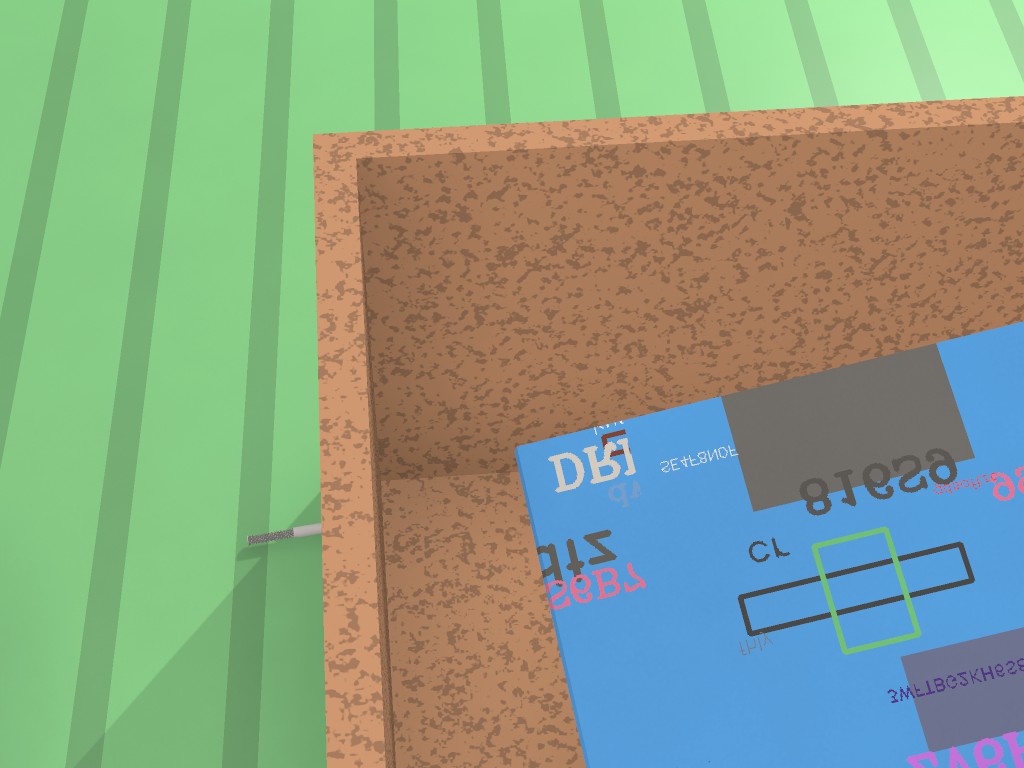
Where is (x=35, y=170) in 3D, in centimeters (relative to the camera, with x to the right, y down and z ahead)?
(-16.2, -7.2, 59.6)

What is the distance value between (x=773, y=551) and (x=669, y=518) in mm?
22

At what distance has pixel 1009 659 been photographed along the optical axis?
1.135 feet

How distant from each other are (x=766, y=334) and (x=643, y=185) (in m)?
0.07

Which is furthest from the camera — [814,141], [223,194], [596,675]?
[223,194]

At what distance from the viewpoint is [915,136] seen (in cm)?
42.4

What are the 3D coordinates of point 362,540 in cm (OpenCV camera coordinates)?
(-2.8, 3.0, 33.4)

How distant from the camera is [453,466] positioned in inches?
19.53

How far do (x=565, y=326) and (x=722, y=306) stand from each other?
0.136ft

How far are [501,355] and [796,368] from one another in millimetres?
82

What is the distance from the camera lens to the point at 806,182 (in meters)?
0.43

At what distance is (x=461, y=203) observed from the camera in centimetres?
42.6

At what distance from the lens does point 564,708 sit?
0.45 m

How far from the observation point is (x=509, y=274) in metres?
0.44

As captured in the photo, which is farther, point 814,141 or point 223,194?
point 223,194

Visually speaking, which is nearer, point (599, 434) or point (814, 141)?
point (599, 434)

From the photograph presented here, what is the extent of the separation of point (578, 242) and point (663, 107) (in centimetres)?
19.7

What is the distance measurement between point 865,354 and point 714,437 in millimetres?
121

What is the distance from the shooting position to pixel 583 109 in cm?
62.0

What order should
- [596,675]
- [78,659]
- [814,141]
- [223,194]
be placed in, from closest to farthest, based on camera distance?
[596,675]
[814,141]
[78,659]
[223,194]

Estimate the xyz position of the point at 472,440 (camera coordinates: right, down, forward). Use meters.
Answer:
(-0.011, 0.016, 0.489)

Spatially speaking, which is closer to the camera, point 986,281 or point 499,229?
point 499,229

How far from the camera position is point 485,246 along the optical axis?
43.7cm
